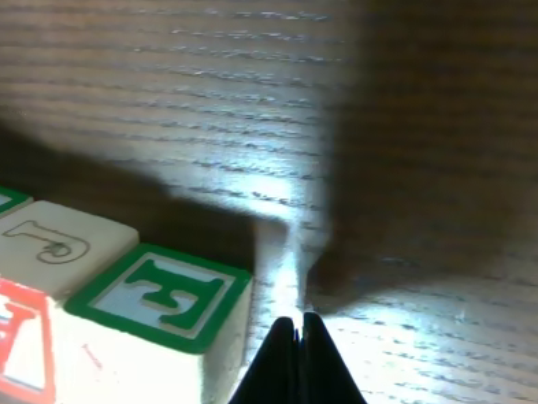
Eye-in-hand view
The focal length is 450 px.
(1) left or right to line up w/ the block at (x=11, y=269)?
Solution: left
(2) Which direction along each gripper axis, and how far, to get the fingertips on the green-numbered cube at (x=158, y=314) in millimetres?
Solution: left: 25 mm, up: 13 mm and back: 3 mm
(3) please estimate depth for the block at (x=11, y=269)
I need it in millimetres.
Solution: 87 mm
